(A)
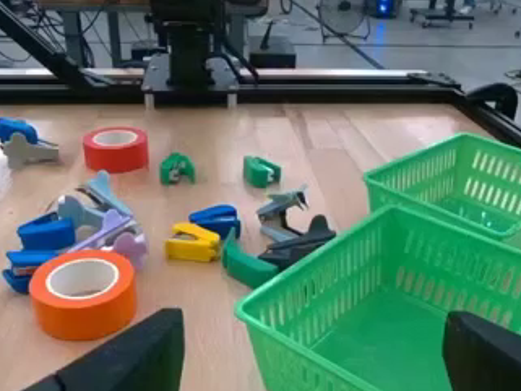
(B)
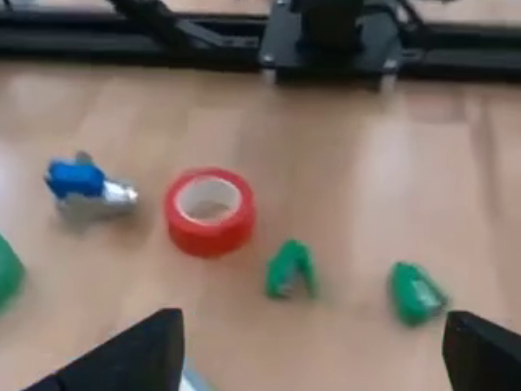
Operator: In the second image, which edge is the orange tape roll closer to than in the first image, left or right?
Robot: Right.
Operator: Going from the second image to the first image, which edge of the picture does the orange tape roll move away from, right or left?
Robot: Right.
